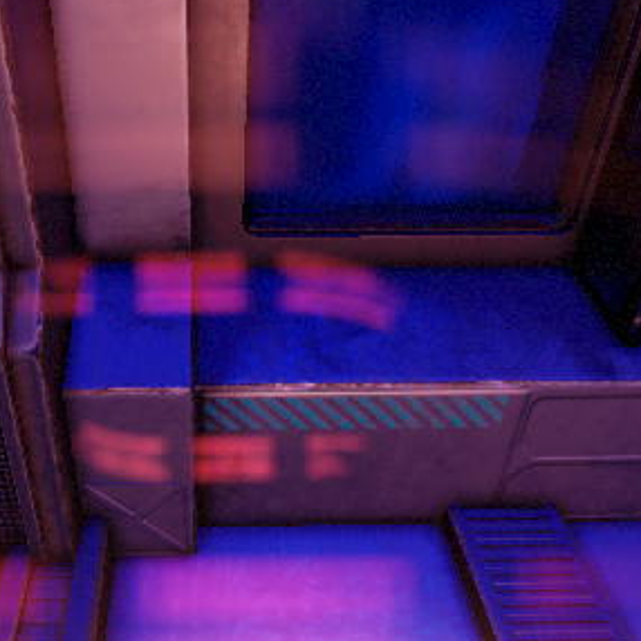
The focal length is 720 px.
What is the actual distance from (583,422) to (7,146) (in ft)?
6.61

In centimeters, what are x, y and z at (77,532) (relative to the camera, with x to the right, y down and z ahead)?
(-80, 70, 221)

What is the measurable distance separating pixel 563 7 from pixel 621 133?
1.46ft

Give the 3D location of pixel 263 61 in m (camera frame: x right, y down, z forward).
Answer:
(-0.21, -0.85, 2.48)

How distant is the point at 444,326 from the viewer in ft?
8.48

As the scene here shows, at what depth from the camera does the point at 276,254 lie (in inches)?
105

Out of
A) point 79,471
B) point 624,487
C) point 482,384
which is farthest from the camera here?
point 624,487

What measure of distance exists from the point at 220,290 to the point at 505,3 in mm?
1301

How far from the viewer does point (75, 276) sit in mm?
2297

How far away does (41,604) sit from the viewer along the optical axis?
80.7 inches

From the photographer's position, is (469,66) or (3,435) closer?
(3,435)

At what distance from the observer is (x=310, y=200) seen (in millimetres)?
2761

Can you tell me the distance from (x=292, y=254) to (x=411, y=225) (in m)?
0.46

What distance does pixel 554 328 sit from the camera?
8.66 feet

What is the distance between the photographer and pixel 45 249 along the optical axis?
1.86 m

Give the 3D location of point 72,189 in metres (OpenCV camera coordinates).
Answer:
(-0.82, -0.42, 2.28)

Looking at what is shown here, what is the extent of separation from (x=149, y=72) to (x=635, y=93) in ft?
5.03

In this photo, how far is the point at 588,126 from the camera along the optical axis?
2702 millimetres

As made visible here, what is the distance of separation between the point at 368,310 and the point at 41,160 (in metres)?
1.23

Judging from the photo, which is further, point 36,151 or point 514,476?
point 514,476

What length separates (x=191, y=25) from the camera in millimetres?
2212

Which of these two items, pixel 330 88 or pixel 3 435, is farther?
pixel 330 88

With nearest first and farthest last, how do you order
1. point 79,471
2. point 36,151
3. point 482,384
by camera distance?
point 36,151 < point 79,471 < point 482,384
